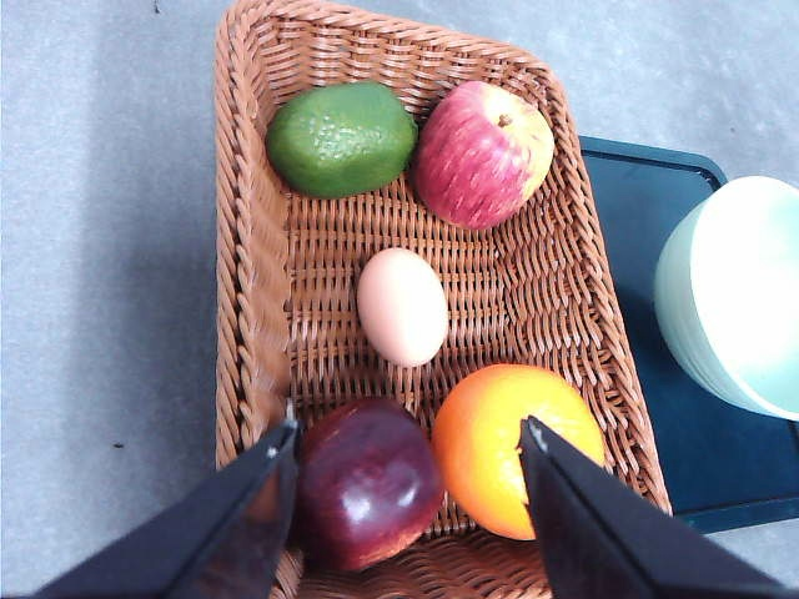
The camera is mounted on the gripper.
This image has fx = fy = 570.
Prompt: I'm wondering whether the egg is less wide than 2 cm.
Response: No

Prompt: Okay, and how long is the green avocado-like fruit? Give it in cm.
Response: 7.7

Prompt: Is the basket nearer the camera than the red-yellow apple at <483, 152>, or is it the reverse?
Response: basket

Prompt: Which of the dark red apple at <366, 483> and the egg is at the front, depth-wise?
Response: dark red apple

